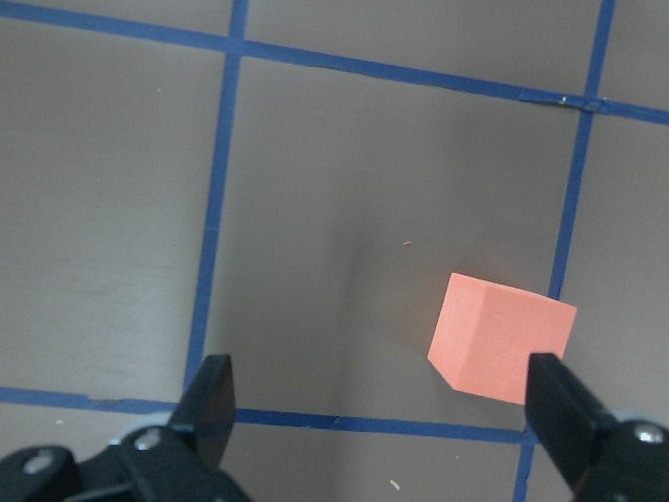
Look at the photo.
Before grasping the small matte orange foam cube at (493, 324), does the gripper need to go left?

No

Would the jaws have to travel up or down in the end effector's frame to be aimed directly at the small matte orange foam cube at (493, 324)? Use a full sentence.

For pointing at the small matte orange foam cube at (493, 324), the required vertical shift in gripper coordinates is down.

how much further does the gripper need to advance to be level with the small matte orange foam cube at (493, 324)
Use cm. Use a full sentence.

The fingertips would draw level with the small matte orange foam cube at (493, 324) after a forward move of 12.2 cm.

